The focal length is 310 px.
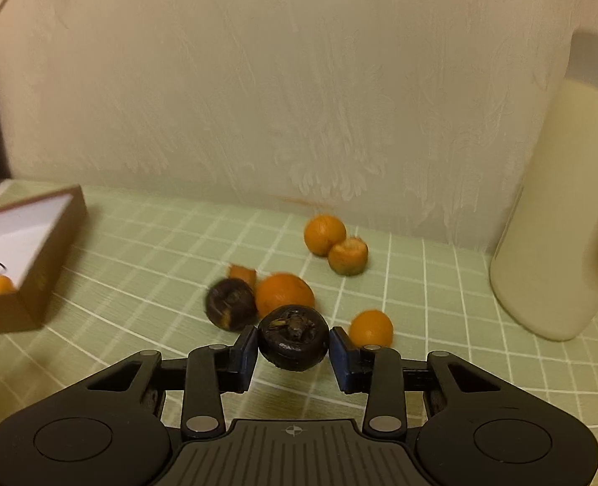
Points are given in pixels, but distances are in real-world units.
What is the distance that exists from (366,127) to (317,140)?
0.056m

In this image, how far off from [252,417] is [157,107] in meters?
0.376

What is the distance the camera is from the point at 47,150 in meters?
0.447

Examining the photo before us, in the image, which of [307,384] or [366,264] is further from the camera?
[366,264]

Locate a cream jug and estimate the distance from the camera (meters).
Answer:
[553,221], 0.180 meters

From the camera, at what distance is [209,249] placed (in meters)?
0.299

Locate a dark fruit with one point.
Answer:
[293,337]

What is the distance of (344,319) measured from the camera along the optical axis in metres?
0.233

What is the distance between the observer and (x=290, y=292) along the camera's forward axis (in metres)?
0.207

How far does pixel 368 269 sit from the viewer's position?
283 mm

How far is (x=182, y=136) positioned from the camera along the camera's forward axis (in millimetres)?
368

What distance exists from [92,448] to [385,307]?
0.232 metres

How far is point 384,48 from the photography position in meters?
0.256

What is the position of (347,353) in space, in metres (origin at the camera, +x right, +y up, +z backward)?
(0.016, -0.037, -0.100)

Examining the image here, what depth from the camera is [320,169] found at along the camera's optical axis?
1.136 ft

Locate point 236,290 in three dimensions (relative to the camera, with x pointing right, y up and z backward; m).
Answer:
(-0.045, -0.034, -0.219)

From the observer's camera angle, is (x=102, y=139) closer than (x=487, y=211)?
No

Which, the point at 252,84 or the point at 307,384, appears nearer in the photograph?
the point at 307,384

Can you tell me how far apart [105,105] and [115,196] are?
0.144 meters
